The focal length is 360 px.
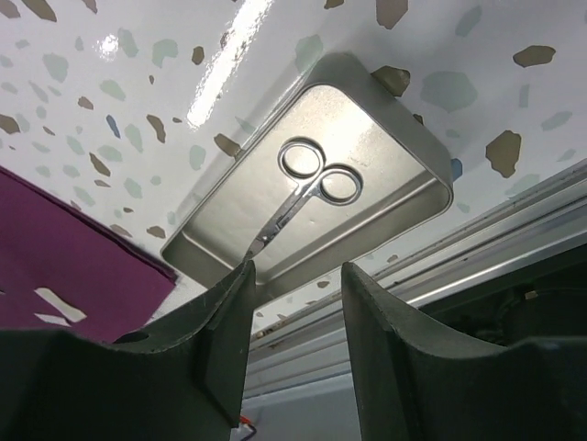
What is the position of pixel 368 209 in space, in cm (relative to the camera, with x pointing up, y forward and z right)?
(1.0, 22.0, 4.1)

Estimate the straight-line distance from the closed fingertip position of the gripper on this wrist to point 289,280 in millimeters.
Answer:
129

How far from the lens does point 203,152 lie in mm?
225

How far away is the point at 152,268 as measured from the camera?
336 mm

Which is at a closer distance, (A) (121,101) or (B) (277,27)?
(B) (277,27)

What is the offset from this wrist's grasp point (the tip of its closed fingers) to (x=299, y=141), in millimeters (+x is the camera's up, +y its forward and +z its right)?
(65, 50, 1)

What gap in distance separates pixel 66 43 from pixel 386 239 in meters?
0.21

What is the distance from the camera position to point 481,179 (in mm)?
185

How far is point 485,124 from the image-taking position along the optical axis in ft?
0.54

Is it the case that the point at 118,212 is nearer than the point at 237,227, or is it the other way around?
the point at 237,227

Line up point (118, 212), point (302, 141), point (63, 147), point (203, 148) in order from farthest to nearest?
point (118, 212) > point (63, 147) > point (203, 148) > point (302, 141)

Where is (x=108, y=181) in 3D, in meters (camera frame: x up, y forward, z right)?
(0.034, 0.271, -0.145)

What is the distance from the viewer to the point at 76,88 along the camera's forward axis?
21.6 cm

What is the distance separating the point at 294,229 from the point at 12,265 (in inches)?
15.61

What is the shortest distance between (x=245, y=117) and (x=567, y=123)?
0.15 meters

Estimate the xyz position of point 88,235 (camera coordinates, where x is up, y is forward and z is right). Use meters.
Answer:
(-0.009, 0.331, -0.197)

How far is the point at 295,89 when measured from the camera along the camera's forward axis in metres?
0.18

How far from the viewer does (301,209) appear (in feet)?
0.78

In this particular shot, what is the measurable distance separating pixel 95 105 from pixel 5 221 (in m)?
0.23

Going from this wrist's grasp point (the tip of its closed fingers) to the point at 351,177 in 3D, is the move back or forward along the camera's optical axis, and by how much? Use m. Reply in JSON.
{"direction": "forward", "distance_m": 0.054}

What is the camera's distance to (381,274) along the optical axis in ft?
0.86

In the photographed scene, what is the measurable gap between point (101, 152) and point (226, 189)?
0.309ft

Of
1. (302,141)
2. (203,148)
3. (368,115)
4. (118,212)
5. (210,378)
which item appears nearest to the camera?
(210,378)

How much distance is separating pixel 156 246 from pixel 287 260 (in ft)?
0.41

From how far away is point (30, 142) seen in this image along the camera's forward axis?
264 millimetres

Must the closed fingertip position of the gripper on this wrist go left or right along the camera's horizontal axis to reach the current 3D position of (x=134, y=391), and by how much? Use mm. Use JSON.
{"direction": "left", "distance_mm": 22}
